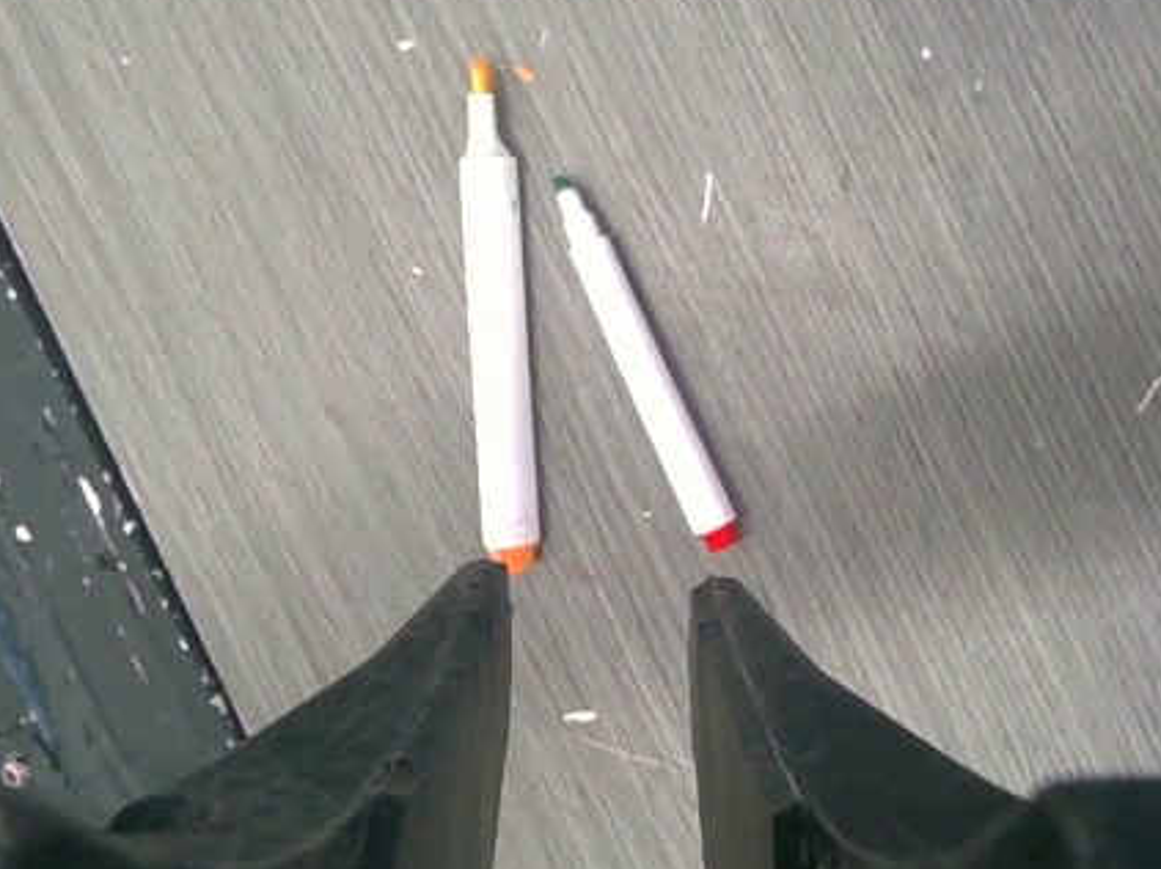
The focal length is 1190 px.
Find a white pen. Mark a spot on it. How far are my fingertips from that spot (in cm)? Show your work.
Where the fingertips would meet: at (594, 602), depth ≈ 14.9 cm
White pen: at (661, 408), depth ≈ 25.5 cm
Forward = object depth − fingertip depth = 25.5 − 14.9 = 10.6 cm
Right of the fingertips ≈ 1.2 cm
Down from the fingertips ≈ -2.9 cm
Straight-line distance = √(forward² + right² + down²) = √(10.6² + 1.2² + (-2.9)²) = 11.1 cm
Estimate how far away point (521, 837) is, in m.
0.296
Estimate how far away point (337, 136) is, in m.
0.273
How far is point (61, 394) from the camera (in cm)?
31.7
